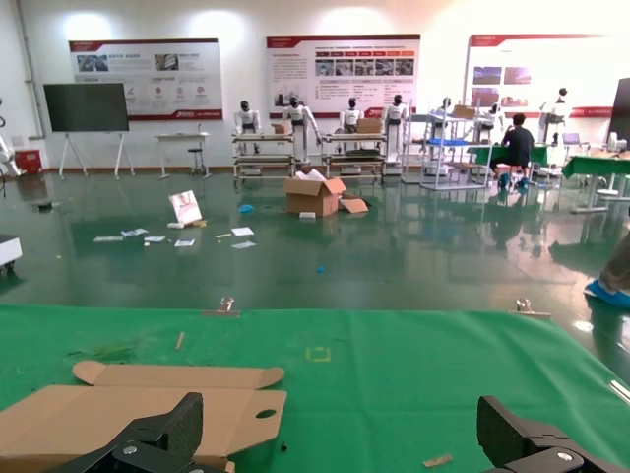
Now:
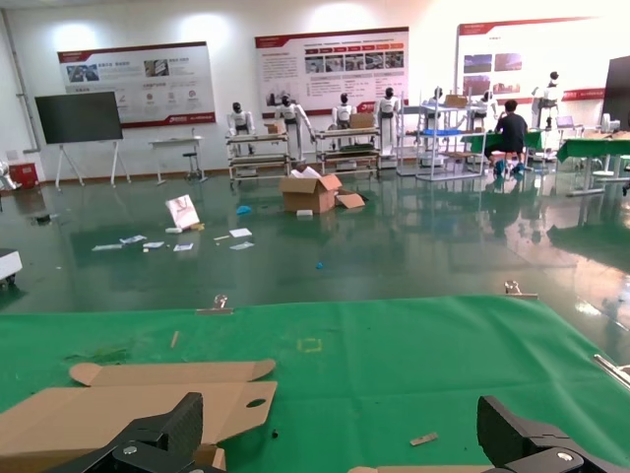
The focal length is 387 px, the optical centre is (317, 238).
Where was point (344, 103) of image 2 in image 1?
[351, 108]
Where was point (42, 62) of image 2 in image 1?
[53, 50]
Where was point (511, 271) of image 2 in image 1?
[512, 285]
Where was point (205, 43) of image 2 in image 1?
[216, 40]
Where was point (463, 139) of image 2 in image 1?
[469, 150]
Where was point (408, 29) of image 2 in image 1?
[419, 37]
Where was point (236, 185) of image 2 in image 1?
[240, 183]
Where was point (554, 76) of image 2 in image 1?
[563, 92]
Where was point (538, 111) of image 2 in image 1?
[545, 126]
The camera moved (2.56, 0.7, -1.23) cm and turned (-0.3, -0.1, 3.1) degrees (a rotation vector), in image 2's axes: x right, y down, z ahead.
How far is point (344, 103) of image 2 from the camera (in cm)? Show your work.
Match in image 1: (351, 108)
Lens distortion: small
With the camera's turn undone = (351, 108) rotated by (0.3, 0.1, -3.1) degrees = (345, 104)
Disparity in x = 345 - 344 = 1 px, too small to triangulate
Estimated depth ≈ 656.5 cm
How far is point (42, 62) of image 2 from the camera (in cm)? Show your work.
Match in image 1: (53, 50)
Lens distortion: small
With the camera's turn undone = (53, 50) rotated by (0.3, 0.1, -3.1) degrees = (43, 62)
Disparity in x = 43 - 42 = 1 px, too small to triangulate
Estimated depth ≈ 592.4 cm
